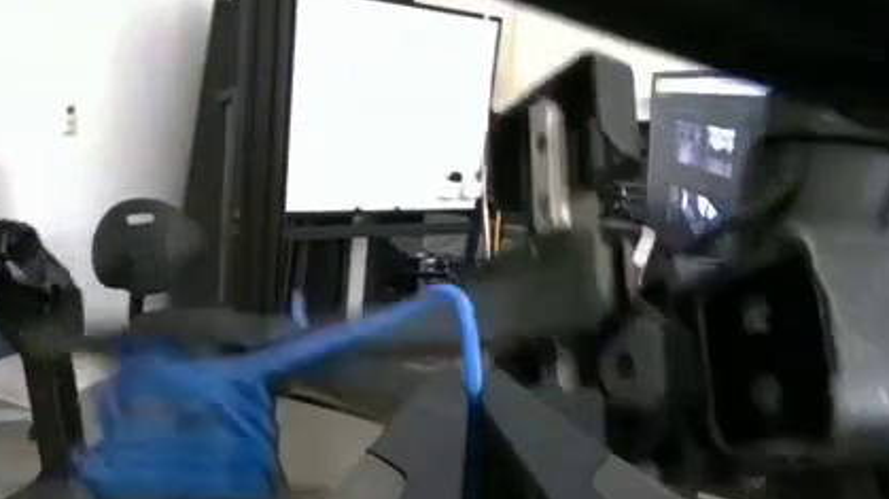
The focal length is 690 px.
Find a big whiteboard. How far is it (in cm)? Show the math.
Location: (395, 62)
Edge pixels: (384, 209), (398, 5)
Span in the image = √((398 − 384)² + (209 − 5)²) = 204 px
True span ≈ 85.7 cm
Depth = focal length × true span / span in the image = 690 × 85.7 / 204 = 289.9 cm
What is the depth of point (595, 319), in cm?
18.1
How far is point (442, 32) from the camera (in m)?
2.97
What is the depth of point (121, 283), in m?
2.11
